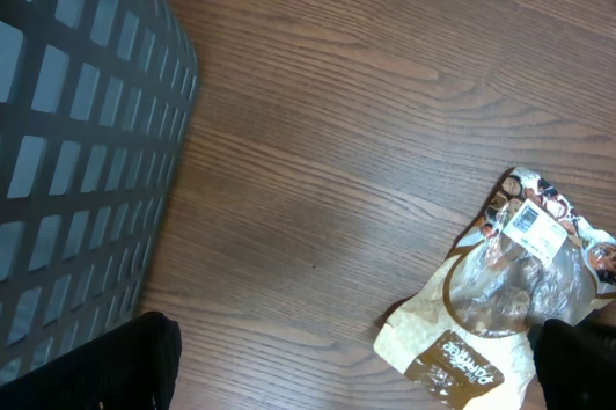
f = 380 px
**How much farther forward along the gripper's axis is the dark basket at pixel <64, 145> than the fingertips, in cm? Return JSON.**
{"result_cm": 9.8}

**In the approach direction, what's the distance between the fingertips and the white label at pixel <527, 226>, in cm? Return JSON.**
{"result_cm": 23.3}

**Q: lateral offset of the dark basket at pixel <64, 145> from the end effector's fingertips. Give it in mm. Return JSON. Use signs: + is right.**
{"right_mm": -136}

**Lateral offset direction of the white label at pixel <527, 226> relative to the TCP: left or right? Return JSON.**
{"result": "right"}

